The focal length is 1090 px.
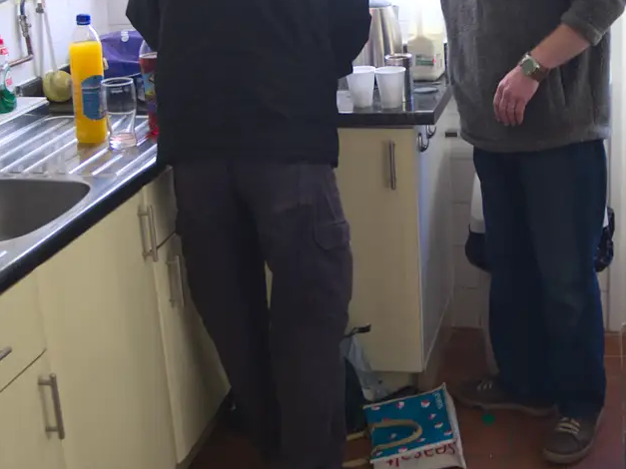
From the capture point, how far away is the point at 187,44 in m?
2.20

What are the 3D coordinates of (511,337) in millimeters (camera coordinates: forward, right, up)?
(2829, 517, -270)

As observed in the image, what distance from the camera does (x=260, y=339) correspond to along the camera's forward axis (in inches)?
100

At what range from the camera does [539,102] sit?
7.97ft

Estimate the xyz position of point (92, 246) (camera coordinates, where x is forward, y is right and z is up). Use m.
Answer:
(2.17, -0.41, -0.02)

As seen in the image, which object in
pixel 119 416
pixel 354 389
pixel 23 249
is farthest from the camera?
pixel 354 389

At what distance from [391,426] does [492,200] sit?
611 mm

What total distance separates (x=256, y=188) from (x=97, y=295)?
14.5 inches

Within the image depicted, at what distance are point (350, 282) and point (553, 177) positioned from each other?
1.76 feet

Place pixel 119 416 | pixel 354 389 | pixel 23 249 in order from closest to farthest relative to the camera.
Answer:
pixel 23 249
pixel 119 416
pixel 354 389

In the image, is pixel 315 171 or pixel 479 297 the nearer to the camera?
pixel 315 171

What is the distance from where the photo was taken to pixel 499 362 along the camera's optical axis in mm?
2893

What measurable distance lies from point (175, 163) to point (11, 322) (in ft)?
1.78

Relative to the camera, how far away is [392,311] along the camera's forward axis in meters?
2.85

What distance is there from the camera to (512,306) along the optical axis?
9.16ft

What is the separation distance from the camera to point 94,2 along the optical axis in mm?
3317

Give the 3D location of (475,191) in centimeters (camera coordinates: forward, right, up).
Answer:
(293, 44, 12)

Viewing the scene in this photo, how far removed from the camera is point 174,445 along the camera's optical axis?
2.58 m

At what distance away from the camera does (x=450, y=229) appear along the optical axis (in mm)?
3252

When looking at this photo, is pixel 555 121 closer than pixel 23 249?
No

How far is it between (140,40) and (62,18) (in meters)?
0.21

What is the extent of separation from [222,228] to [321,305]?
0.27m

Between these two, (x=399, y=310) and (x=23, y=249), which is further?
(x=399, y=310)
